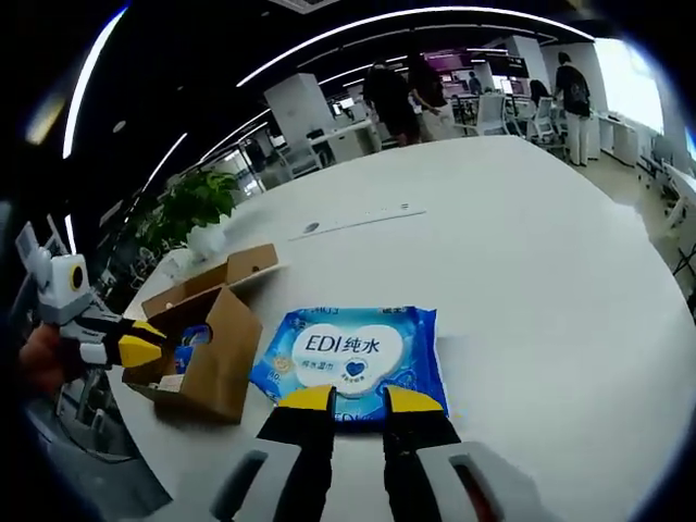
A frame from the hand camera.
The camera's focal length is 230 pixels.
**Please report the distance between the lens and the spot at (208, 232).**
~26 in

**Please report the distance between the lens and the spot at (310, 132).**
~176 in

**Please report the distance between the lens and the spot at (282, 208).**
~29 in

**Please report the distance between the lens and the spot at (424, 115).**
~82 in

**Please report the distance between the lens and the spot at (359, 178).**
~26 in

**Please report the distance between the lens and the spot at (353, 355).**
~8 in

